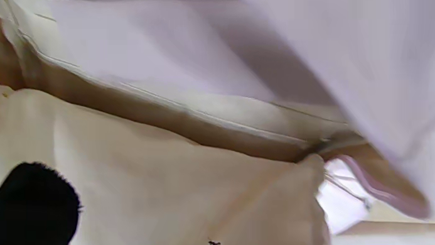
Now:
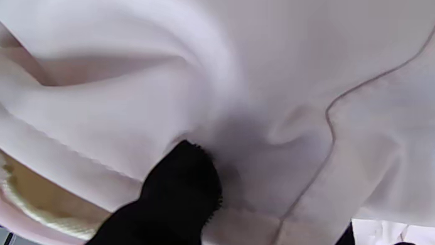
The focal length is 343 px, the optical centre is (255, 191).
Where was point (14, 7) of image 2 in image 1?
out of view
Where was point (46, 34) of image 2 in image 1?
out of view
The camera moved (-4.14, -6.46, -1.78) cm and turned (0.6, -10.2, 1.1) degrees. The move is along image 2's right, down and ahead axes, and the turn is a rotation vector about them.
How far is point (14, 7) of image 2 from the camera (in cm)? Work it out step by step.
In image 1: out of view, so can't triangulate
Depth ≈ 12.4 cm
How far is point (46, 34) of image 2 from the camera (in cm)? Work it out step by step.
In image 1: out of view, so can't triangulate
Depth ≈ 12.6 cm
